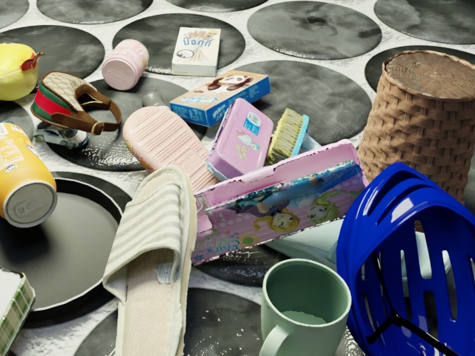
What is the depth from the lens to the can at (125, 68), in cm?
110.7
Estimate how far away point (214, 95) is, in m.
1.009
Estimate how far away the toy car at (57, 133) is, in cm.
97.2
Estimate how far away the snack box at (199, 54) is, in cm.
118.9
